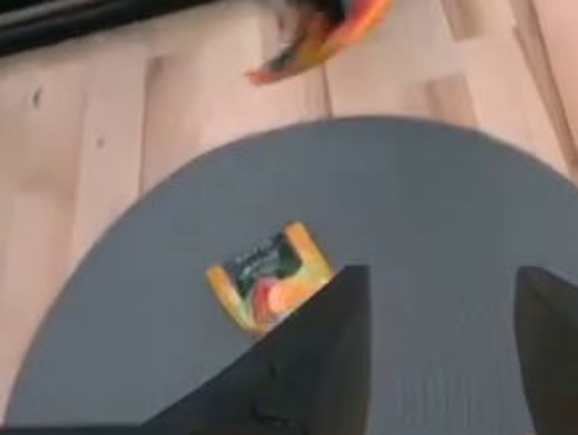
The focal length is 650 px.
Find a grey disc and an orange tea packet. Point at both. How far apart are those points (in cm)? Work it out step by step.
Grey disc: pixel (429, 206), depth: about 38.8 cm
Orange tea packet: pixel (270, 278), depth: about 37.3 cm
Difference in the image plane: about 10.1 cm
Depth difference = 38.8 - 37.3 = 1.5 cm
Total distance = sqrt(difference in the image plane^2 + depth difference^2) = sqrt(10.1^2 + 1.5^2) = 10.2 cm
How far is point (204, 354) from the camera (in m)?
0.363
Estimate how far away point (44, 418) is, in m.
0.361
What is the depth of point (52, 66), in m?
0.513
